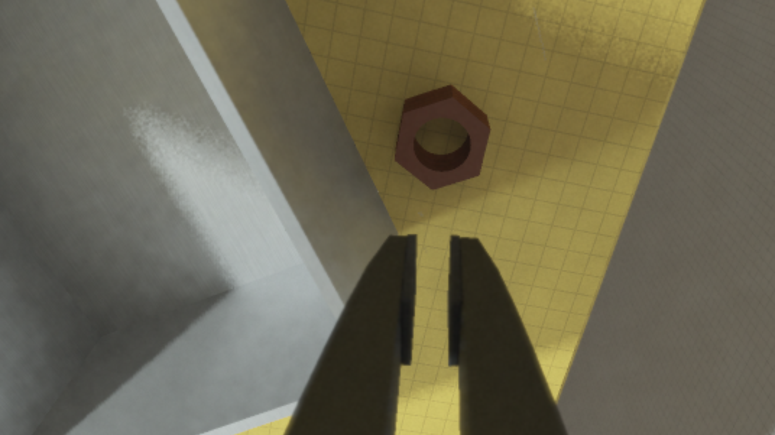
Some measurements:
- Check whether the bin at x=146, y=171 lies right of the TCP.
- no
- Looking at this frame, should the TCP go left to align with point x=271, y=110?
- yes
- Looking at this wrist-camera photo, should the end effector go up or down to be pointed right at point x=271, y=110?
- up
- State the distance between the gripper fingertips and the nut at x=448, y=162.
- 77 mm
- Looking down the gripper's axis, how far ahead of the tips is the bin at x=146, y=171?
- 77 mm
